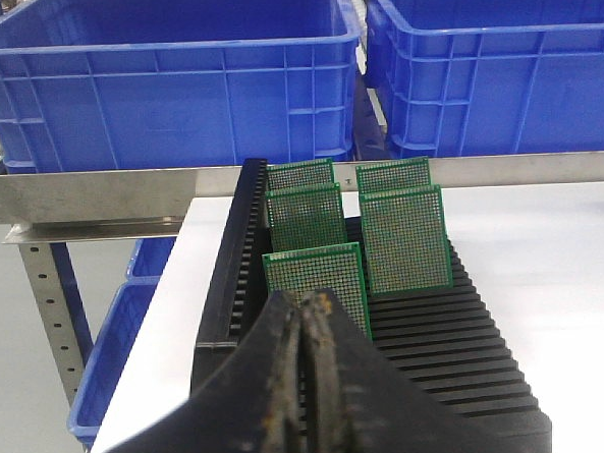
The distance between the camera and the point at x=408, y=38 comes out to fifty-one centimetres.
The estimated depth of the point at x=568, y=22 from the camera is seventy-nine centimetres.
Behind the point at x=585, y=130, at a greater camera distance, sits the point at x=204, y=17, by twenty centimetres.
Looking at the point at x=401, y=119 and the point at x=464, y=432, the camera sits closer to the point at x=464, y=432.
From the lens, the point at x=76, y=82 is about fifty-two centimetres away.
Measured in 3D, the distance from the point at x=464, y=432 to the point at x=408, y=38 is fifty-one centimetres.
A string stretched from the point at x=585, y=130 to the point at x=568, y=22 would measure thirty-two centimetres.
